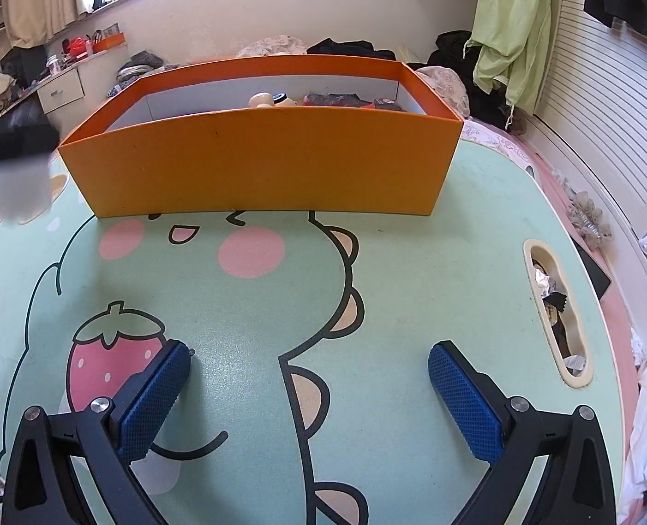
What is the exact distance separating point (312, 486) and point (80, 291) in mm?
160

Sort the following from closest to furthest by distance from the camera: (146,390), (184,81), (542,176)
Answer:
(146,390) < (184,81) < (542,176)

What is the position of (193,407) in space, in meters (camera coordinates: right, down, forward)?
(-0.051, 0.058, 0.094)

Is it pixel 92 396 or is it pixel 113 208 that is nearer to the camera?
pixel 92 396

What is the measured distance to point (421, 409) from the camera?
0.319ft

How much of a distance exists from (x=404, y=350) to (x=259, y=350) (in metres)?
0.061

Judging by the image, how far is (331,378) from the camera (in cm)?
10.6

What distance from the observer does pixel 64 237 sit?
5.85 inches

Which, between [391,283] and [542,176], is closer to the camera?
[391,283]

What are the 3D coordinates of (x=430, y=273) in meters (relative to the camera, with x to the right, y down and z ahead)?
(0.055, 0.006, 0.140)

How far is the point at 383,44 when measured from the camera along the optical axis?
39.51 inches

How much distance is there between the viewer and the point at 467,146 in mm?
233

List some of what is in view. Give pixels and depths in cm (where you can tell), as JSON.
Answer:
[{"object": "bag", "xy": [19, 184]}, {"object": "box", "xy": [263, 161], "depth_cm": 13.1}, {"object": "table", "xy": [425, 276], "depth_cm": 13.8}]

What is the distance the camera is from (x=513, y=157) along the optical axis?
0.283m

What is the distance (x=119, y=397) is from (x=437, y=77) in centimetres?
100.2

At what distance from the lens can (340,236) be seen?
0.501 ft

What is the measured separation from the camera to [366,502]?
0.244 ft

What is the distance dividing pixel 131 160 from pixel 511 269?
0.760 feet
